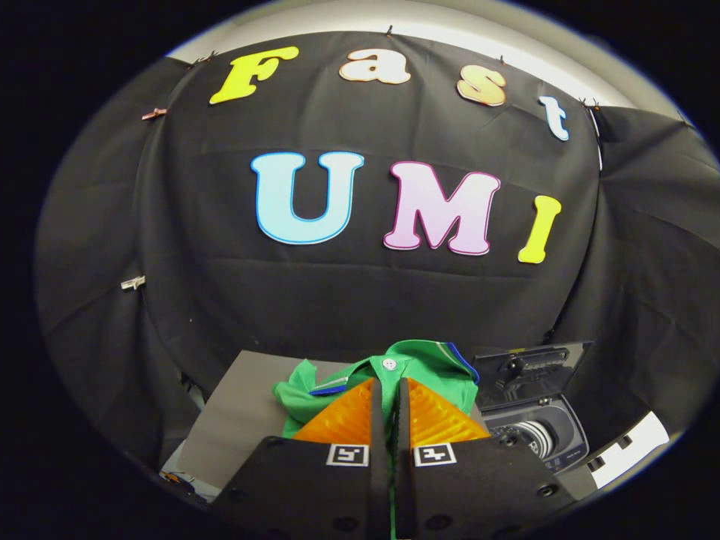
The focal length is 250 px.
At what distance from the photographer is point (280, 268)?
2.413 feet

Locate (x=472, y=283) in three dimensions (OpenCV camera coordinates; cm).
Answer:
(38.7, 5.3, 78.4)

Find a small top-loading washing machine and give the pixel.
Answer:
(544, 435)

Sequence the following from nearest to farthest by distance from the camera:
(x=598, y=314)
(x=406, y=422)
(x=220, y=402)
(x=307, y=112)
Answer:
1. (x=406, y=422)
2. (x=220, y=402)
3. (x=307, y=112)
4. (x=598, y=314)

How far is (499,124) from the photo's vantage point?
1.926ft

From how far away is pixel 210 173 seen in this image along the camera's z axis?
60.7cm

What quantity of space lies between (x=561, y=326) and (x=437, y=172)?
1.03 metres

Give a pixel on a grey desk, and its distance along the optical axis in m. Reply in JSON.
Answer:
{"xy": [237, 405], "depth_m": 0.247}

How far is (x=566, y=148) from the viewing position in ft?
1.95

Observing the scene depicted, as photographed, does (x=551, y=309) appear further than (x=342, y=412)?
Yes

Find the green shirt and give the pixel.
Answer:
(424, 367)

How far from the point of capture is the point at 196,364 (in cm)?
86.0

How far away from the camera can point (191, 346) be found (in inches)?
32.64

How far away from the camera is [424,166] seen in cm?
64.9

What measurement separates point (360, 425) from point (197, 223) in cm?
82.3

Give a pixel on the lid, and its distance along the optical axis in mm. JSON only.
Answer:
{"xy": [533, 367], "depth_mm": 382}

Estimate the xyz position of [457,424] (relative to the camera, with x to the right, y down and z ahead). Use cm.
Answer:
(4.0, 7.7, 8.0)

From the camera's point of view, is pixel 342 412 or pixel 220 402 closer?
pixel 342 412

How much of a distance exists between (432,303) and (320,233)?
1.477 ft

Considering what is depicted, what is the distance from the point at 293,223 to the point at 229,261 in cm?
26.2

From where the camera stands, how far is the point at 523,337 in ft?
2.89
